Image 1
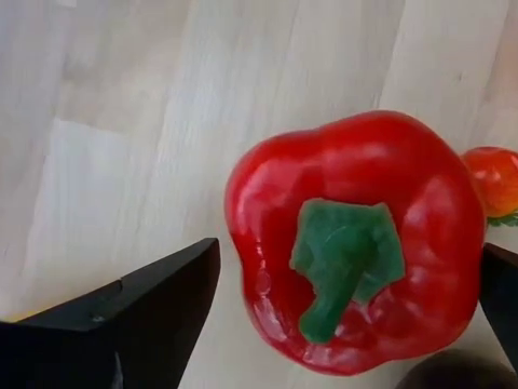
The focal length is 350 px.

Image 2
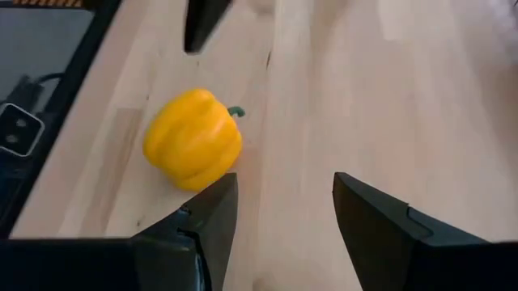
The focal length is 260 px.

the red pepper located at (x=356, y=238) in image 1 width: 7 cm
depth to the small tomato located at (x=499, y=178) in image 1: 14 cm
